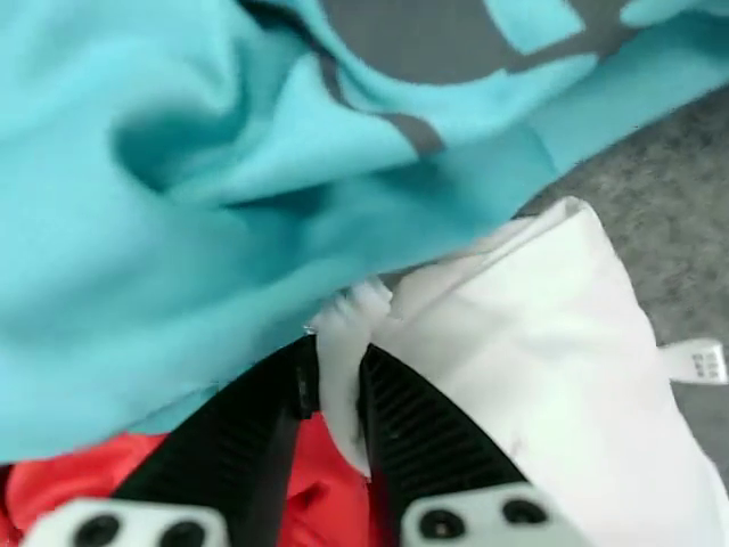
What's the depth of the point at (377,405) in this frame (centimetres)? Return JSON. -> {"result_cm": 10.6}
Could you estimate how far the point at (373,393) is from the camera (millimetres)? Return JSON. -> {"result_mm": 110}
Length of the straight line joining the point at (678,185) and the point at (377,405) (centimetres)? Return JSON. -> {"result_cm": 11.3}
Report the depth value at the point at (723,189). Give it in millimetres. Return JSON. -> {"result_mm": 152}
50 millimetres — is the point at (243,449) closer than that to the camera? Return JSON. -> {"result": false}
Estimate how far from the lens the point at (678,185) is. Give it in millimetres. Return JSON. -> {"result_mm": 151}
